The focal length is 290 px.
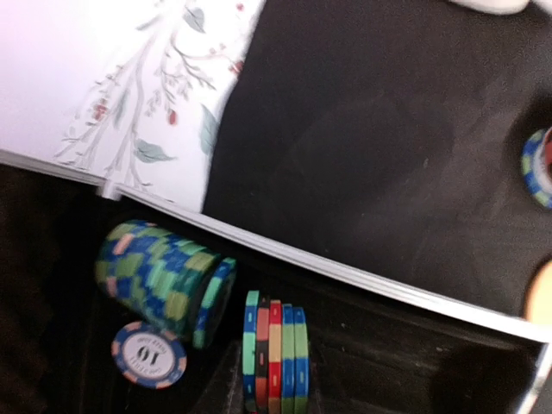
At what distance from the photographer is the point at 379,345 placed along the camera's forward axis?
11.0cm

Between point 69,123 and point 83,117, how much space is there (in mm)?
17

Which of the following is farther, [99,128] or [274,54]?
[99,128]

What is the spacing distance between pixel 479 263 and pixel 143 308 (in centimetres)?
14.4

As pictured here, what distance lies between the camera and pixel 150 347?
0.125 meters

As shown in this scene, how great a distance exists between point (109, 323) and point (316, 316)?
0.320ft

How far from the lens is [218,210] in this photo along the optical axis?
143 millimetres

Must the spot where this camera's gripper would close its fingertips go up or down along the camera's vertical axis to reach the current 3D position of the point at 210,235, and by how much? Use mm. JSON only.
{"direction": "up", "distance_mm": 39}

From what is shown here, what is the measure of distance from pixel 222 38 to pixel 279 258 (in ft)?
0.458

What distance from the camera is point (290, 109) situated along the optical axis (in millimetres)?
141

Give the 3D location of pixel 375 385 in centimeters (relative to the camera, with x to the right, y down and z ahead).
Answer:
(4.4, 7.9, 10.5)

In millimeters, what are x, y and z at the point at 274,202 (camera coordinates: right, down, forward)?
(1, 0, 136)

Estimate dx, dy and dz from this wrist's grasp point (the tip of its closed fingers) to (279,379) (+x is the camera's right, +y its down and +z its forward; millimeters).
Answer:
(1, -6, -27)

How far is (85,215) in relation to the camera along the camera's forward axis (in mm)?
114

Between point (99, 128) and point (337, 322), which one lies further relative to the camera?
point (99, 128)

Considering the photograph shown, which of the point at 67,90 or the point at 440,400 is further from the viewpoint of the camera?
the point at 67,90

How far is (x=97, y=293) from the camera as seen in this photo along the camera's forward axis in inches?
4.47

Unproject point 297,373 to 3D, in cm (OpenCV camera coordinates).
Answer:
(0.6, 4.4, 6.7)

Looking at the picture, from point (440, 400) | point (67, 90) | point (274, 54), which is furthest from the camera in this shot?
point (67, 90)

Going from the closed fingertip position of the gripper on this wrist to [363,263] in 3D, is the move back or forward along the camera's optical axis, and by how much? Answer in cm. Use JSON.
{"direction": "forward", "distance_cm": 2.9}

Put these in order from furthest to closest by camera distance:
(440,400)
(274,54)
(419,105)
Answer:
(274,54) > (419,105) > (440,400)

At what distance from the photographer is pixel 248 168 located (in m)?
0.142

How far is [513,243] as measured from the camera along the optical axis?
0.105m

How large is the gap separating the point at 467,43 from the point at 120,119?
0.716 feet

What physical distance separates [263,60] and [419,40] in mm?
87

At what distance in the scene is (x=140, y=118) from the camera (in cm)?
16.8

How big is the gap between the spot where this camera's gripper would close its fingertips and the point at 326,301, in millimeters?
36
